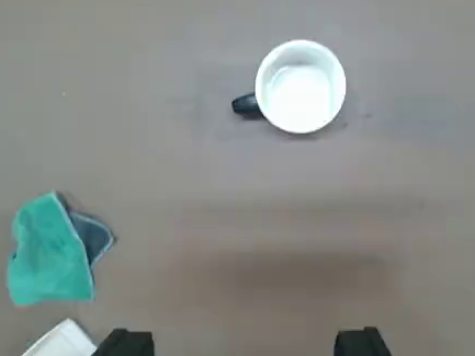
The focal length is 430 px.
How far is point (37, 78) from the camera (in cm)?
53.3
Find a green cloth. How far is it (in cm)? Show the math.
Pixel: (47, 267)
Edges: (42, 196), (51, 300)
Span in the image = √((51 - 42)² + (300 - 196)²) = 104 px
True span ≈ 13.7 cm
Depth = focal length · true span / span in the image = 430 · 13.7 / 104 = 56.6 cm
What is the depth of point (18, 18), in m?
0.52
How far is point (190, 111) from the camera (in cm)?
53.7
